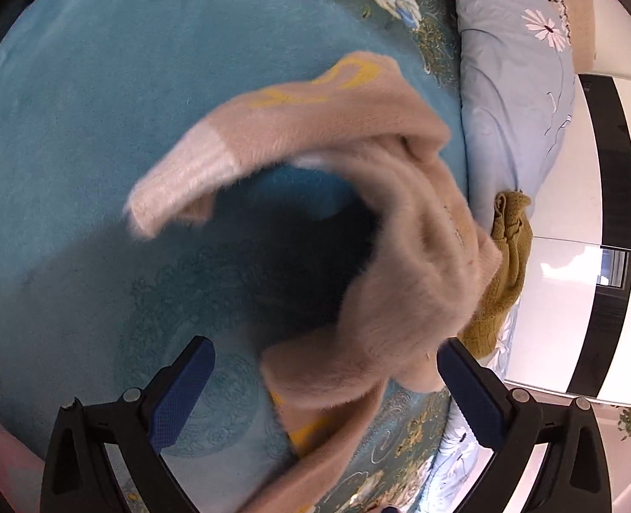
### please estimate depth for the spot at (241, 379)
about 17.1 cm

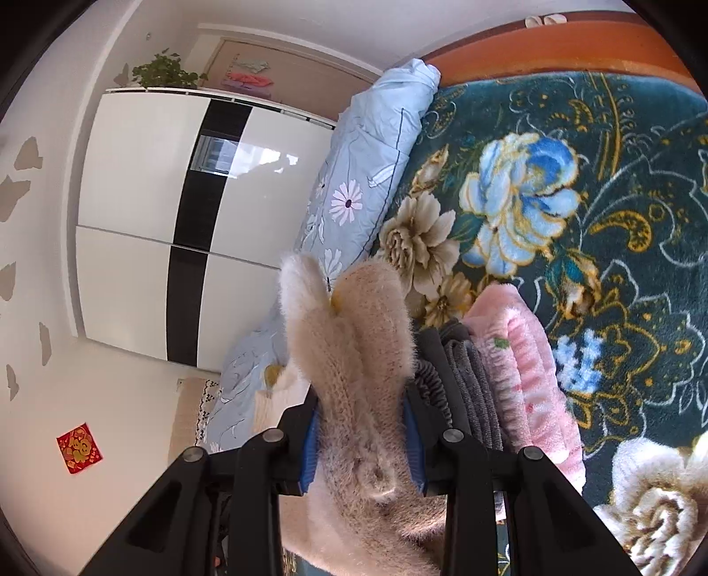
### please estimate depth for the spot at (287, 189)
about 161.8 cm

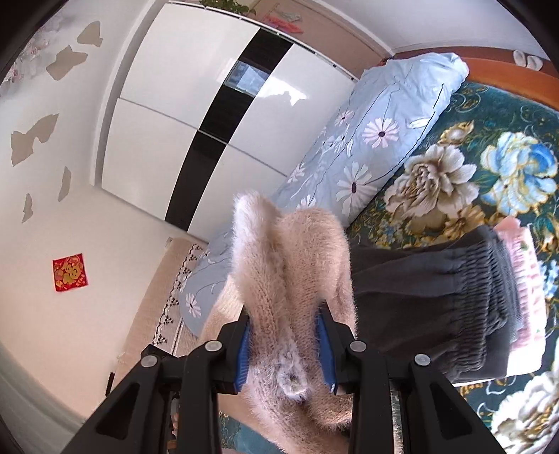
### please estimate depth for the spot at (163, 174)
about 187.7 cm

